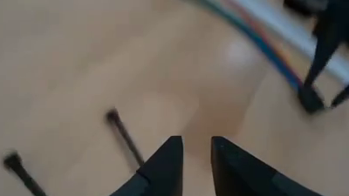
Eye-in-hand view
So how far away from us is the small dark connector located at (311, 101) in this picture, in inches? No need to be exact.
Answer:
It's 14 in away.
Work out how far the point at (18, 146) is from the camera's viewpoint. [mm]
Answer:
161 mm from the camera.
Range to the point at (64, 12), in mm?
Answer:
I'd estimate 236 mm.
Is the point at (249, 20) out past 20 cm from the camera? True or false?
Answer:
True.
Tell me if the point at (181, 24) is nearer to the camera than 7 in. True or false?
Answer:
False.
